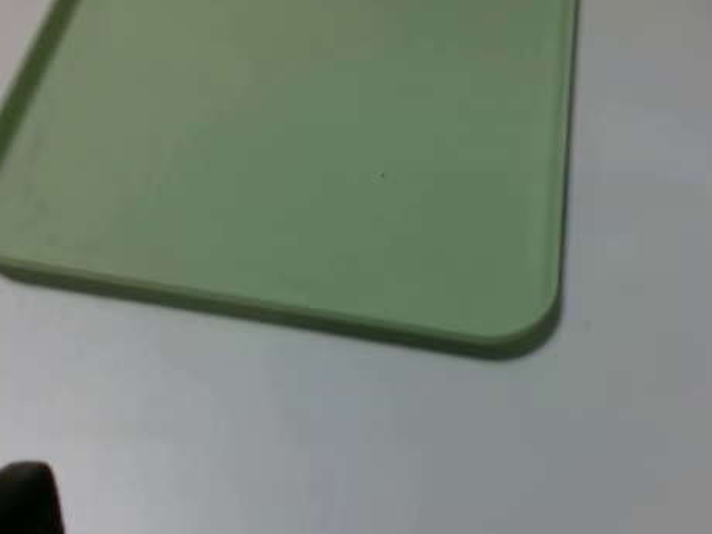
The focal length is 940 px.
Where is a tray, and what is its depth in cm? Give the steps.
Pixel: (302, 115)
Edge pixels: (6, 100), (568, 135)
Apparent size = √((568 - 6)² + (135 - 100)²) = 563 px
Actual size ≈ 27.1 cm
Distance from the camera = focal length × actual size / apparent size = 940 × 27.1 / 563 = 45.2 cm
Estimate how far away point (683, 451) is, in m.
0.388
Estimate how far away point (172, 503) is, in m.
0.356
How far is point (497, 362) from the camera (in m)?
0.402
